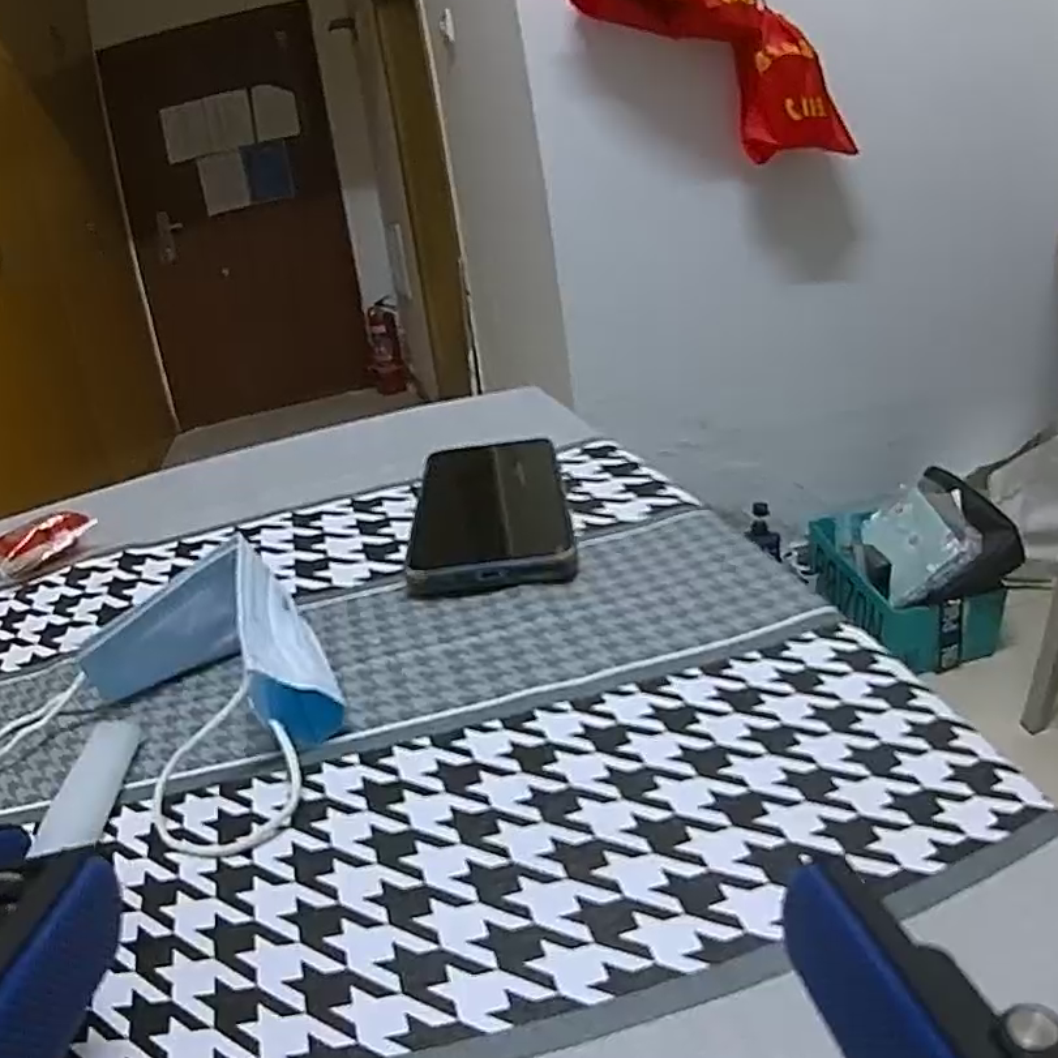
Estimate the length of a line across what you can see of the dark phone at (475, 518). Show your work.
Real size ≈ 7.7 cm
Endpoints: (413, 526), (568, 507)
Apparent size = √((568 − 413)² + (526 − 507)²) = 156 px
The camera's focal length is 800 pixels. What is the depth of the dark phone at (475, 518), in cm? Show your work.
Distance = focal length × real size / apparent size = 800 × 7.7 / 156 = 39.5 cm
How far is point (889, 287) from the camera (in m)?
1.378
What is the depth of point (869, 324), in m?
1.412
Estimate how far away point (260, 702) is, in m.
0.259
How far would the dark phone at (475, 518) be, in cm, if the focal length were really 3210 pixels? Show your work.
Distance = focal length × real size / apparent size = 3210 × 7.7 / 156 = 158.4 cm
